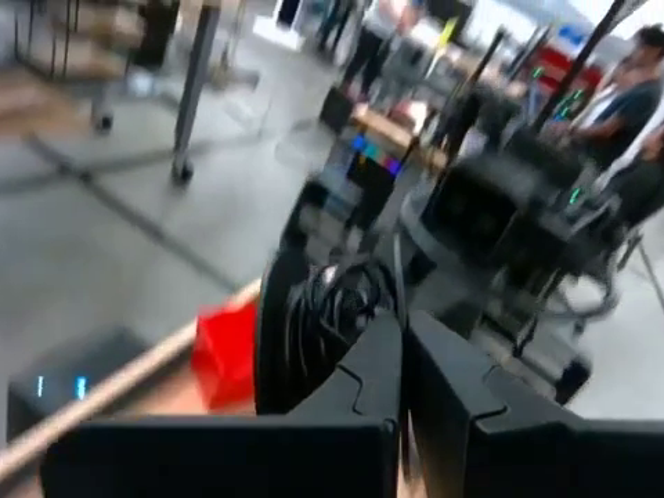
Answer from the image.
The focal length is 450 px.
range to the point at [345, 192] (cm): 28
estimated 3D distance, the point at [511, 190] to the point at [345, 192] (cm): 10
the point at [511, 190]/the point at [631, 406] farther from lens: point at [631, 406]
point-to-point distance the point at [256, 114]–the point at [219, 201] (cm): 149
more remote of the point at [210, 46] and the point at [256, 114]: point at [256, 114]
